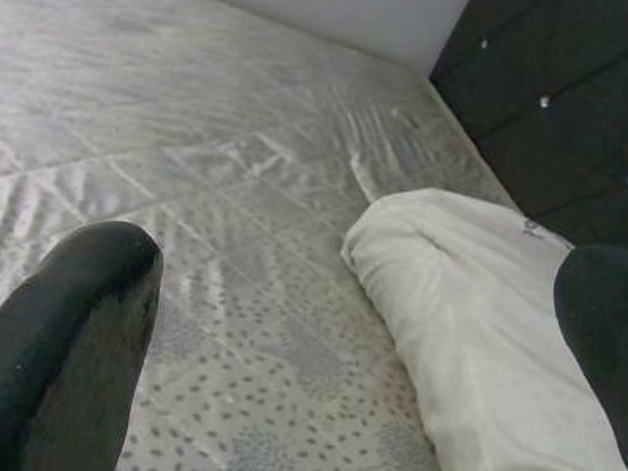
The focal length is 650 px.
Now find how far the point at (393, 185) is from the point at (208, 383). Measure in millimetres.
573 millimetres.
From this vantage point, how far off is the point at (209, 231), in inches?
30 inches.
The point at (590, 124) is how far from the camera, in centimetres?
107 centimetres.
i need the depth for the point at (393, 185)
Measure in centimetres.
106 centimetres.
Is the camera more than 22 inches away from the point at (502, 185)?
Yes.
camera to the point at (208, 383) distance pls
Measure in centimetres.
58 centimetres.
